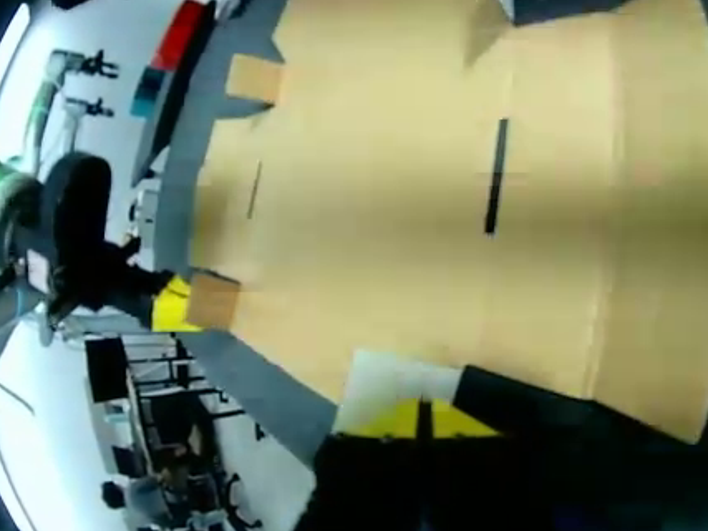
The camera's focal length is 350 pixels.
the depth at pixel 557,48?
95 millimeters
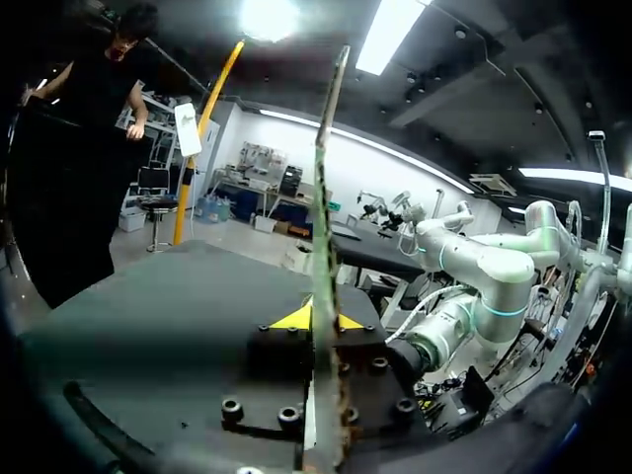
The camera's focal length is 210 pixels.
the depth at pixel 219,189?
4130 millimeters
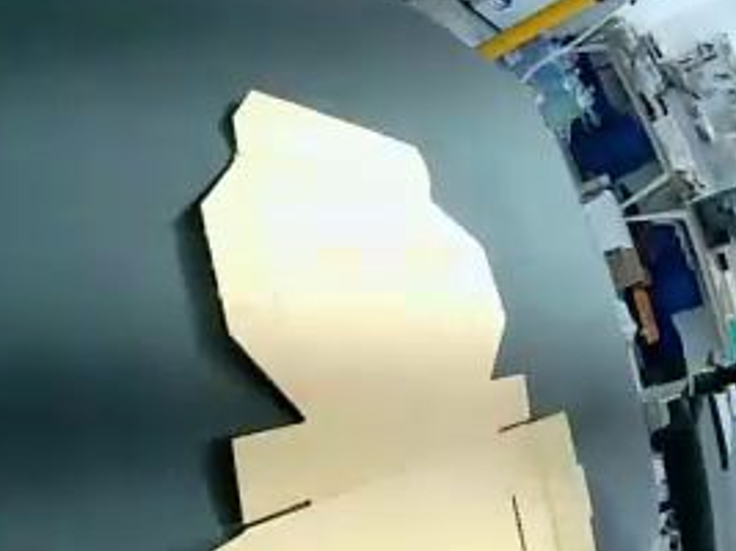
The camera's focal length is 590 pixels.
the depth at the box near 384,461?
290 millimeters
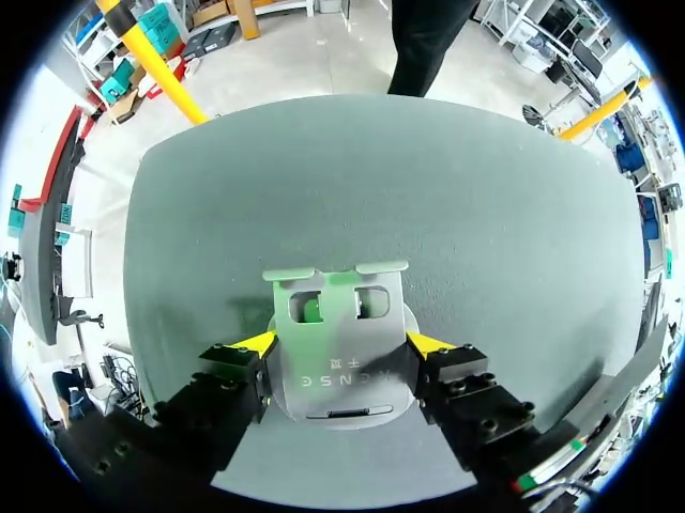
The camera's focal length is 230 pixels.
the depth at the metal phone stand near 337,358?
94 millimeters
